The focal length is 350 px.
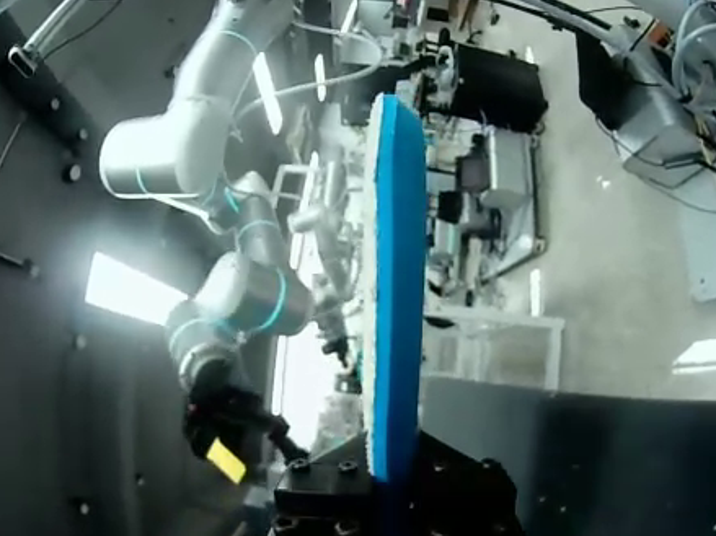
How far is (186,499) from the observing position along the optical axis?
11.468ft

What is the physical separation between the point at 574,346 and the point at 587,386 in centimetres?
20.2

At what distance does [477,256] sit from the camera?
263.0 centimetres

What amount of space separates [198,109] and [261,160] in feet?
14.409

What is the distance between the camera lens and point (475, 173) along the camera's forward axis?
1773 millimetres

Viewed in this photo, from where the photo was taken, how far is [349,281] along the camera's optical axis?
1.572 meters

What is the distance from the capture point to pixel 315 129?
517.0 cm

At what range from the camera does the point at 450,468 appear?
0.078 metres

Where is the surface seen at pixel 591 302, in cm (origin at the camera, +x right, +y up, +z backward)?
(90.7, -11.1, -112.3)

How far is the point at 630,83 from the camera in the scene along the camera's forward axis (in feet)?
1.818

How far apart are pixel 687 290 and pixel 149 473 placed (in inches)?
179.01

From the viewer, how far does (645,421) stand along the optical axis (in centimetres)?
11.4

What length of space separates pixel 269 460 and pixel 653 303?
589.9 cm

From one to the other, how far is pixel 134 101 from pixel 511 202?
307.1 centimetres

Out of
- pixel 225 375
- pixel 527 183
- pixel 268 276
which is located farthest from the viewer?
pixel 527 183

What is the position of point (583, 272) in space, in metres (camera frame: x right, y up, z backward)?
(0.921, 0.004, -1.208)

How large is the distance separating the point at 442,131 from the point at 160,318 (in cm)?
341.1

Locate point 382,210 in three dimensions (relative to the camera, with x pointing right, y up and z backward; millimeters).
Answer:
(5, 12, -74)

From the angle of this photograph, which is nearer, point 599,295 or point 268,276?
point 268,276

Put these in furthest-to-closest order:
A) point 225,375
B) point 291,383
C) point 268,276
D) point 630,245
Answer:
1. point 291,383
2. point 630,245
3. point 268,276
4. point 225,375

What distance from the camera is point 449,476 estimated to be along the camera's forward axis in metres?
0.074
